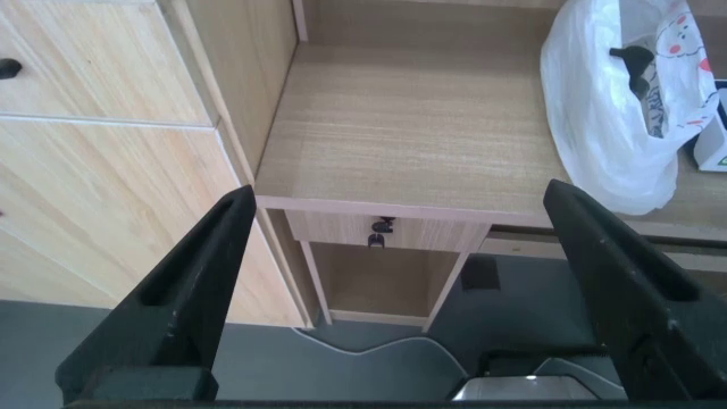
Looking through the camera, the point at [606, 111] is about 37.4 cm away.
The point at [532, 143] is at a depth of 49.5 cm.
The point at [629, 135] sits 35.0 cm from the camera.
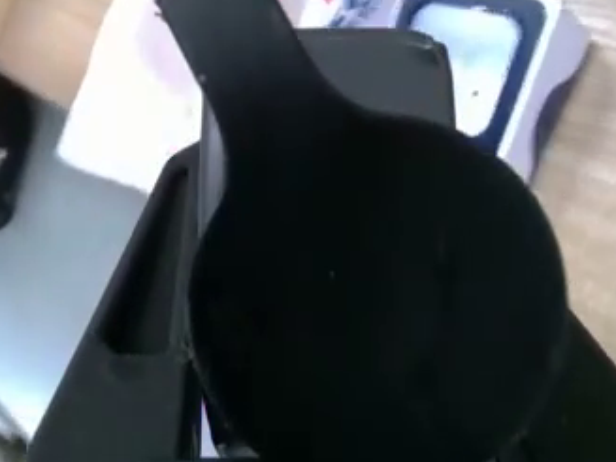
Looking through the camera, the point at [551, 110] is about 34.5 cm away.
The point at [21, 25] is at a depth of 71.2 cm.
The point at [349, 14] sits 37.0 cm from the camera.
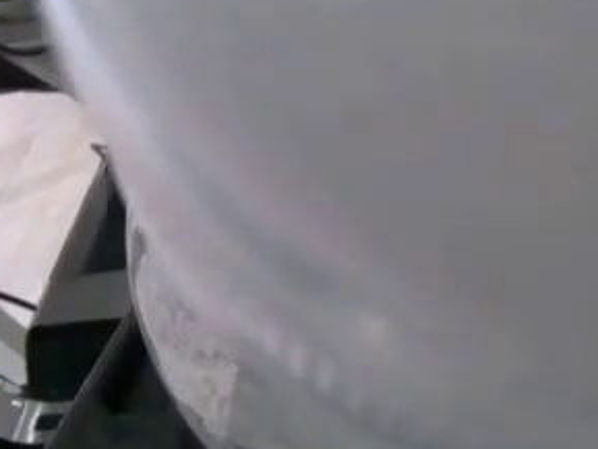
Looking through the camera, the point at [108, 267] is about 70.5 cm away.
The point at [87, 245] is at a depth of 74.8 cm.
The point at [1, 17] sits 48.1 cm from the camera.
